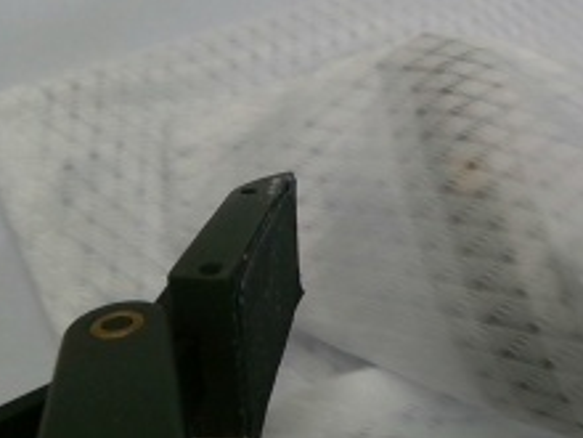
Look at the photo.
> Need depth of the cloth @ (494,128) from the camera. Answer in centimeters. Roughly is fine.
15 cm
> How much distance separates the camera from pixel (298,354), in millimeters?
127 mm
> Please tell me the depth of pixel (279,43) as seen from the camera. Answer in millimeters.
171 mm
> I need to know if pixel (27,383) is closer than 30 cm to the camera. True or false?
true
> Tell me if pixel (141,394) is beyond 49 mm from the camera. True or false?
true
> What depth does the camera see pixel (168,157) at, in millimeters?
157 mm
